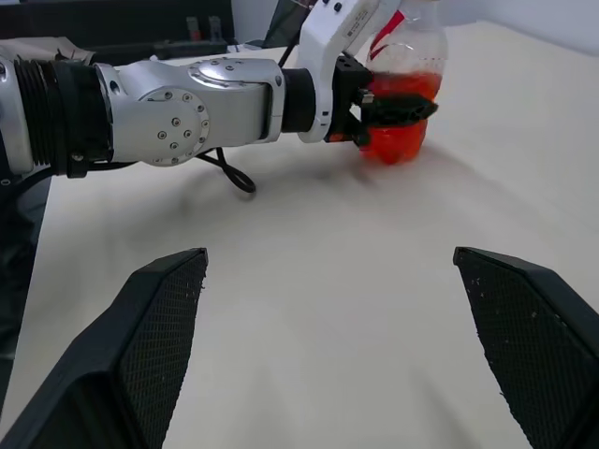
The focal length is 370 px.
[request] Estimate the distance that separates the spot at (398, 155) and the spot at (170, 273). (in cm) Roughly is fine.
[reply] Approximately 30 cm.
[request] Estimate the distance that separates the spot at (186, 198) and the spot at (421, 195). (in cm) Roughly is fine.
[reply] Approximately 20 cm.
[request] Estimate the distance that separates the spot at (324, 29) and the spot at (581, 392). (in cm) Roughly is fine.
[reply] Approximately 26 cm.
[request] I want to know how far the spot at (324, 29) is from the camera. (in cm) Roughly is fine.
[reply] Approximately 26 cm.
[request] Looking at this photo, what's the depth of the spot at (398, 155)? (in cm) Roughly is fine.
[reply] Approximately 35 cm.
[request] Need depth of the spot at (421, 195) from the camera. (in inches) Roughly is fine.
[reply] Approximately 12 in.
